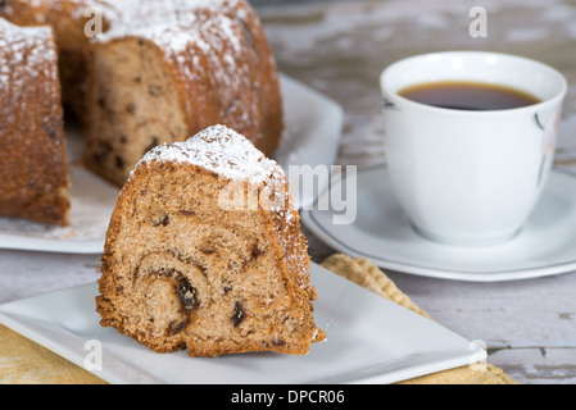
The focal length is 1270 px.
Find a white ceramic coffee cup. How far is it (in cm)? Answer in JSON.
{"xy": [470, 146], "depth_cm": 53.5}
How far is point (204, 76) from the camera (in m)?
0.612
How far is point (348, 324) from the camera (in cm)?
46.9
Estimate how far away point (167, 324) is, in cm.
46.2
